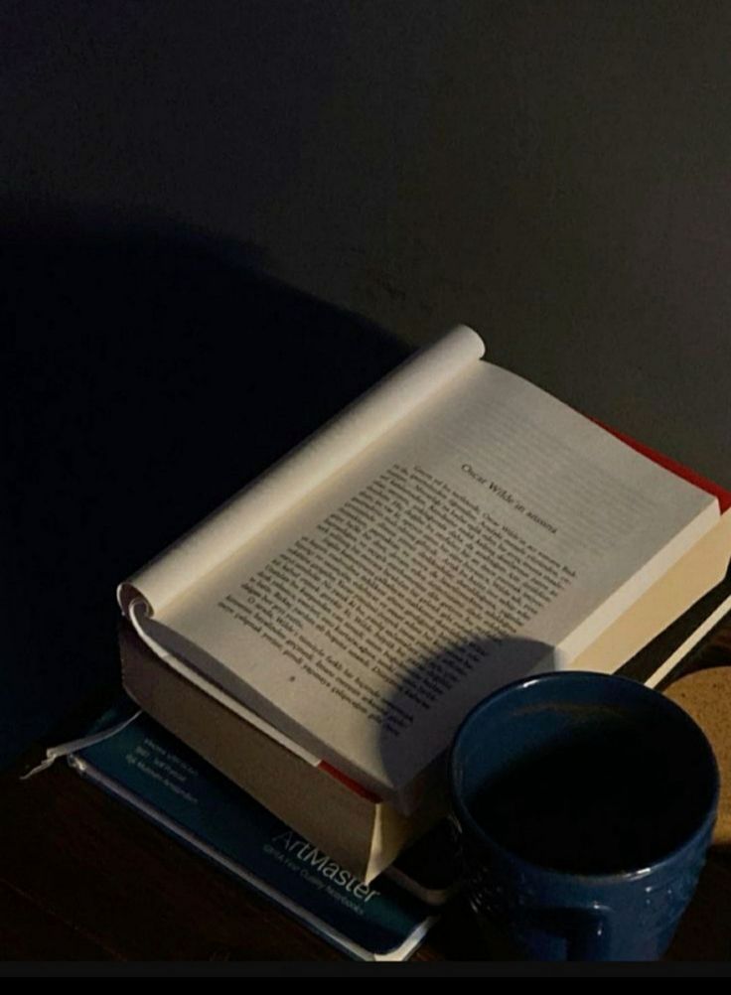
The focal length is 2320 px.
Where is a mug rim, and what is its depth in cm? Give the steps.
Position in the image: (583, 678)
Opposite edges: (450, 757), (718, 790)
Span in the image = sqrt((718 - 450)^2 + (790 - 757)^2) = 270 px
True span ≈ 8.5 cm
Depth = focal length * true span / span in the image = 2320 * 8.5 / 270 = 73.0 cm
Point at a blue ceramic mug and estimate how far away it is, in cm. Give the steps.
Position in the image: (581, 816)
Opposite edges: (577, 672), (587, 959)
Span in the image = sqrt((587 - 577)^2 + (959 - 672)^2) = 287 px
True span ≈ 9.2 cm
Depth = focal length * true span / span in the image = 2320 * 9.2 / 287 = 74.4 cm
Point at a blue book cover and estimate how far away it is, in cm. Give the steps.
Position in the image: (250, 839)
Opposite edges: (92, 731), (415, 946)
Span in the image = sqrt((415 - 92)^2 + (946 - 731)^2) = 388 px
True span ≈ 13.3 cm
Depth = focal length * true span / span in the image = 2320 * 13.3 / 388 = 79.5 cm
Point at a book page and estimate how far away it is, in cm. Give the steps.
Position in the image: (437, 573)
Opposite edges: (221, 688), (652, 462)
Span in the image = sqrt((652 - 221)^2 + (688 - 462)^2) = 487 px
True span ≈ 16.8 cm
Depth = focal length * true span / span in the image = 2320 * 16.8 / 487 = 80.0 cm
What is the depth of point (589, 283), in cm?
95.0
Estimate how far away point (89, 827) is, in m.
0.814
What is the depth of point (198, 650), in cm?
77.8
